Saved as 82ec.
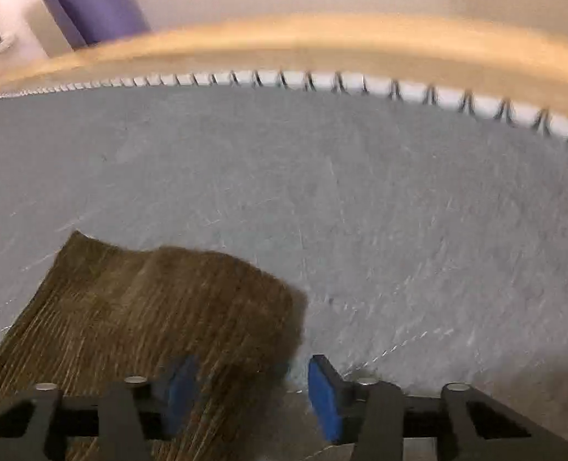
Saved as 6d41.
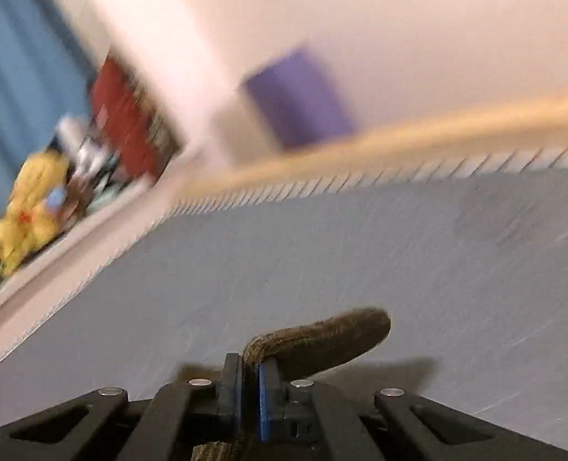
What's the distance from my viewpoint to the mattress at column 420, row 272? Approx. 12.7in.
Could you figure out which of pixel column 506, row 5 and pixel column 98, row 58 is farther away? Pixel column 98, row 58.
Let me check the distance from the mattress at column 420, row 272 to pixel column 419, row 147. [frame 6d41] Approx. 9.7in.
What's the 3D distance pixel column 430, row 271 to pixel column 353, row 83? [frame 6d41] Approx. 30.1in.
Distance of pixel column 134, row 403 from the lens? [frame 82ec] Approx. 3.1in.
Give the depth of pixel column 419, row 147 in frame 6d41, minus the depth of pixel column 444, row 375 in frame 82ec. 14.4in.
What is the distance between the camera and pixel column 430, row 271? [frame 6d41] Approx. 12.5in.
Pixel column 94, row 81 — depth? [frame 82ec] Approx. 22.9in.
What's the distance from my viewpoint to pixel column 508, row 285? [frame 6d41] Approx. 9.9in.
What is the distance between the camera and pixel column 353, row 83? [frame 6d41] Approx. 38.1in.
